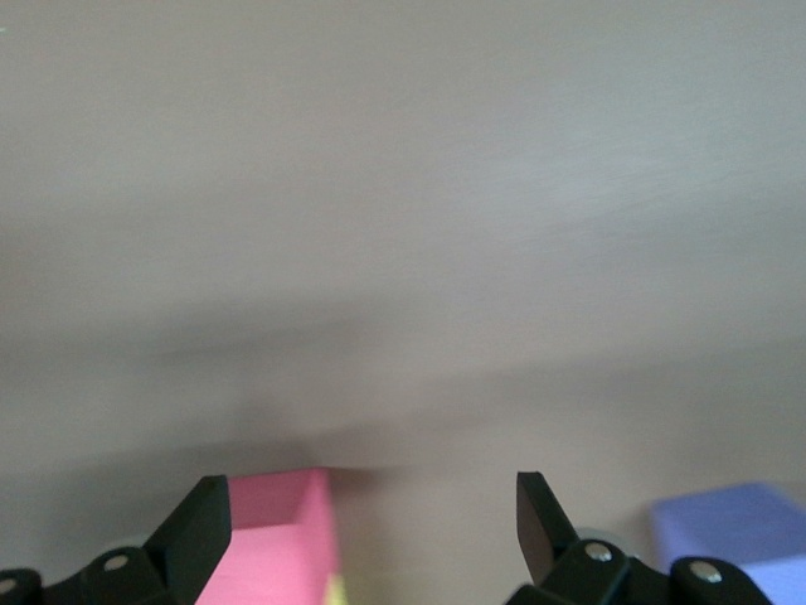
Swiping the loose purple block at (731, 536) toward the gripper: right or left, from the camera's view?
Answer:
Left
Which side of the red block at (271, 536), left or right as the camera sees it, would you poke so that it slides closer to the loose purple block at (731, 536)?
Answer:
Left
